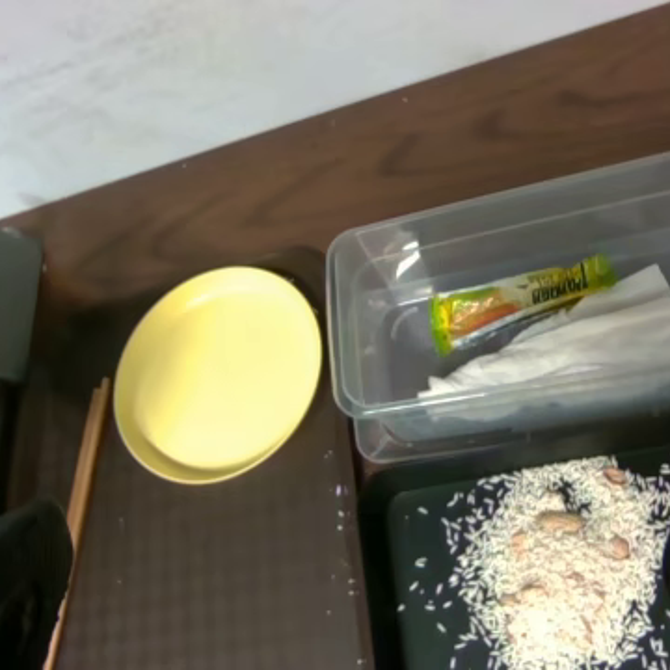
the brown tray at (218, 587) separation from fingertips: 38 cm
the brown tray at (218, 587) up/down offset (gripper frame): down by 28 cm
